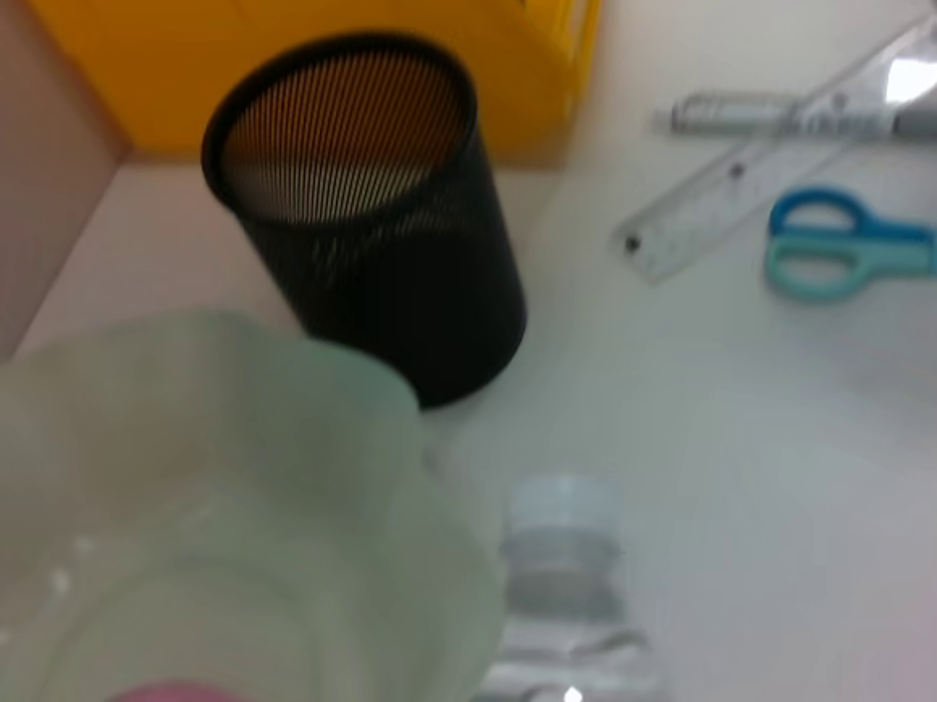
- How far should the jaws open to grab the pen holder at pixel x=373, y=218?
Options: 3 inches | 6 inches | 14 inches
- 3 inches
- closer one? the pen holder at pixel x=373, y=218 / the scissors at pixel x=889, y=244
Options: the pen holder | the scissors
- the pen holder
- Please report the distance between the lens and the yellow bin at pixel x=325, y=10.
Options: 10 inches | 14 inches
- 14 inches
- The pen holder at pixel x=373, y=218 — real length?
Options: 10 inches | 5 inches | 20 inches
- 5 inches
